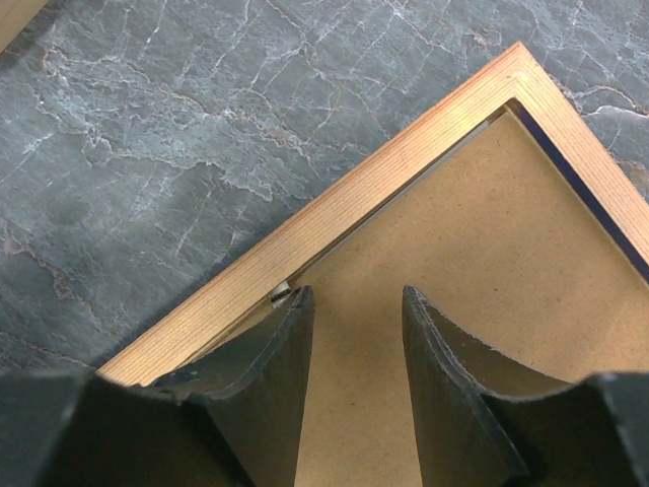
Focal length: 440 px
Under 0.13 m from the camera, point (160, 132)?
No.
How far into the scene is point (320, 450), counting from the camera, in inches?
Approx. 6.2 in.
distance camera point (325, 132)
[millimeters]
Approx. 169 mm.
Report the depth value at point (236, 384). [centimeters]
Approx. 7.1 cm.
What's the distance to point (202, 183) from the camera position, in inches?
Approx. 6.6 in.
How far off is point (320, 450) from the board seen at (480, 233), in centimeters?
Approx. 9.8 cm.
